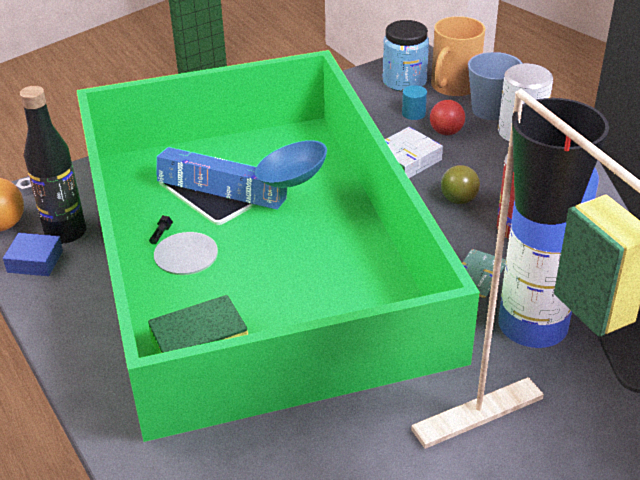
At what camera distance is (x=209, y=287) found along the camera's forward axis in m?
1.28

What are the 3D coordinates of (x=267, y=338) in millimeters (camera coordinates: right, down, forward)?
(-57, 107, 1042)

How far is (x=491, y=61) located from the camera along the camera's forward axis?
1600 millimetres

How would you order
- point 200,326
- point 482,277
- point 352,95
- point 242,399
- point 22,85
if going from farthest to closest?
point 22,85 > point 352,95 > point 482,277 > point 200,326 > point 242,399

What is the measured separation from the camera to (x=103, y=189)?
1.26 metres

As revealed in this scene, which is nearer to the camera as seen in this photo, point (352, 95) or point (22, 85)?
point (352, 95)

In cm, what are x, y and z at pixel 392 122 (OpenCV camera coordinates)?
(12.0, -19.5, 159.2)

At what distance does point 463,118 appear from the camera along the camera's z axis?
153.2 cm

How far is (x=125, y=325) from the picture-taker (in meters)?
1.06

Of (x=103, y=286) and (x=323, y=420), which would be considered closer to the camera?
(x=323, y=420)

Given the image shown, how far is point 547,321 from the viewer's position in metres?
1.16

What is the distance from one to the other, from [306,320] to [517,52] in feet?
8.62

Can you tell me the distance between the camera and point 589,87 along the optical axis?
340.3 centimetres

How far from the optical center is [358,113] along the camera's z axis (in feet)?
4.57

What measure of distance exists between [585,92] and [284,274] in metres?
2.37

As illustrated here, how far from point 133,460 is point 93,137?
1.635ft

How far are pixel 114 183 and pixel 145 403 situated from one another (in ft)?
1.68

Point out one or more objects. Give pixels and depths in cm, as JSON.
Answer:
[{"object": "box", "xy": [217, 177], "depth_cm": 140.4}, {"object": "cup", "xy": [486, 87], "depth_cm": 154.4}]
